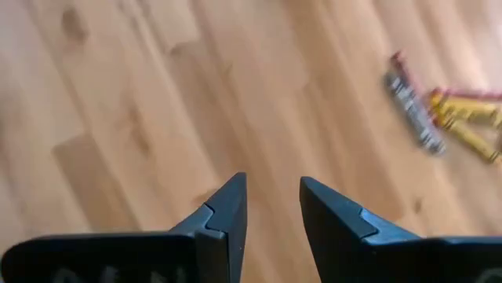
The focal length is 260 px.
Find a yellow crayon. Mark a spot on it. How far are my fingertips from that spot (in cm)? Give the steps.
Where the fingertips would meet: at (280, 185), depth ≈ 10.9 cm
Yellow crayon: at (466, 109), depth ≈ 26.8 cm
Forward = object depth − fingertip depth = 26.8 − 10.9 = 15.9 cm
Right of the fingertips ≈ 21.4 cm
Down from the fingertips ≈ -5.3 cm
Distance = √(forward² + right² + down²) = √(15.9² + 21.4² + (-5.3)²) = 27.2 cm
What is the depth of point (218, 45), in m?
0.255
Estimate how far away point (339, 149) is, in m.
0.264
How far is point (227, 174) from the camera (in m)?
0.255
